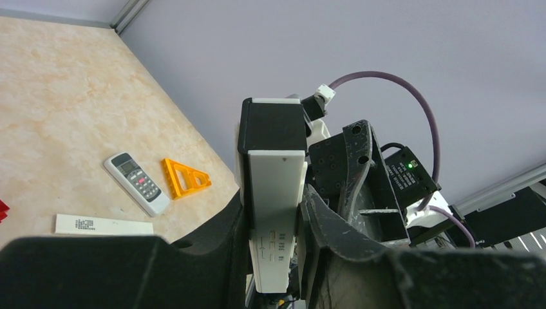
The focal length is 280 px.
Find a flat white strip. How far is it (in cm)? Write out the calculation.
Pixel: (103, 224)
Endpoints: (55, 223), (152, 228)
Size in the image = √((152 - 55)² + (228 - 223)²) = 97 px
True size ≈ 14.8 cm
Distance from the camera = focal length · true size / size in the image = 280 · 14.8 / 97 = 42.7 cm
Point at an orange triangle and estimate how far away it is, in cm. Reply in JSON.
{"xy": [185, 177], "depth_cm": 64.3}
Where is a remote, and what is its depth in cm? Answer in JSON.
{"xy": [275, 174], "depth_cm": 9.7}
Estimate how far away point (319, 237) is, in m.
0.087
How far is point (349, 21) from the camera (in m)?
0.705
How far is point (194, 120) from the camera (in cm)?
86.7
